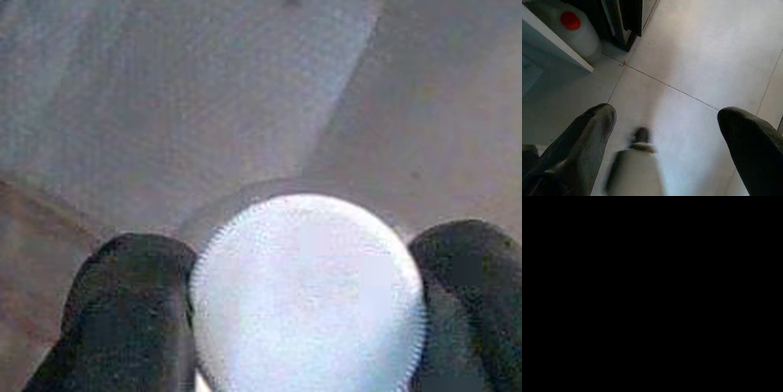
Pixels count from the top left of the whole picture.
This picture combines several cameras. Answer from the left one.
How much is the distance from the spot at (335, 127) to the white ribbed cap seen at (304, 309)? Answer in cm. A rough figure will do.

54

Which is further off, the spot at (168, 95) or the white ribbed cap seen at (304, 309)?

spot at (168, 95)

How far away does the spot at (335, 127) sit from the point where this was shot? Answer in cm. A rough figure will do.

63

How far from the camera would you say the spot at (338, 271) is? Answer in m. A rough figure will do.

0.09

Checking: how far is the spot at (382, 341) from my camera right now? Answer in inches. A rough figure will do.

3

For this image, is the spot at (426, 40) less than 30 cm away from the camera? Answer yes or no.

no

